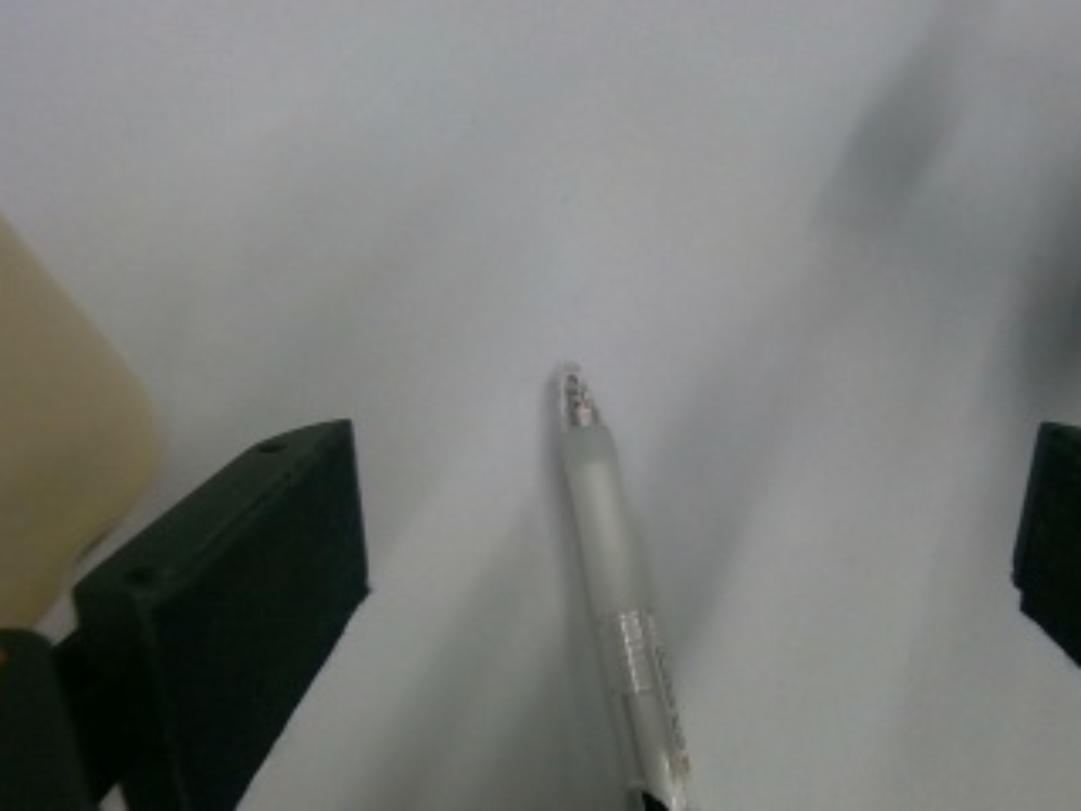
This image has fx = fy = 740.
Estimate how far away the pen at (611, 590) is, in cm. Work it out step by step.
True size ≈ 1.2 cm
Endpoints: (589, 595), (648, 583)
Size in pixels = √((648 − 589)² + (595 − 583)²) = 60 px
Distance = focal length × true size ÷ size in pixels = 740 × 1.2 ÷ 60 = 14.8 cm
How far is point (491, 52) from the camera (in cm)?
20.3
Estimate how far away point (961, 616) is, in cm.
16.7
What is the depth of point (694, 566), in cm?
15.8
